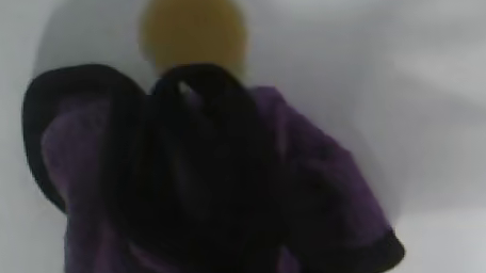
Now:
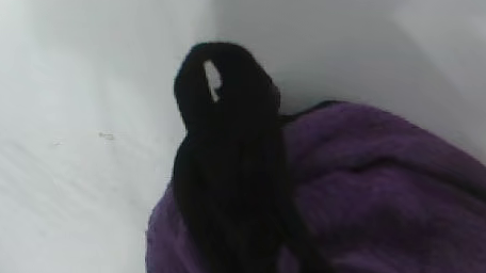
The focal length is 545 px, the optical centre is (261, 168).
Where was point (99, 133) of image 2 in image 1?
out of view
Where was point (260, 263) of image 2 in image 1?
moved
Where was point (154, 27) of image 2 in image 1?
out of view
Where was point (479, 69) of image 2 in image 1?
out of view
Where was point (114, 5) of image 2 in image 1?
out of view
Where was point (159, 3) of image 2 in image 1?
out of view
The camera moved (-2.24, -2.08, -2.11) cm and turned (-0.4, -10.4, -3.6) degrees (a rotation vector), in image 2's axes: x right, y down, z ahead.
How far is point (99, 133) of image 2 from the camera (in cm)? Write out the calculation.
Match in image 1: out of view, so can't triangulate
Estimated depth ≈ 21.7 cm
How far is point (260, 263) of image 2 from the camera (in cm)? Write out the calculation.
Match in image 1: it moved, so can't triangulate
Estimated depth ≈ 11.1 cm
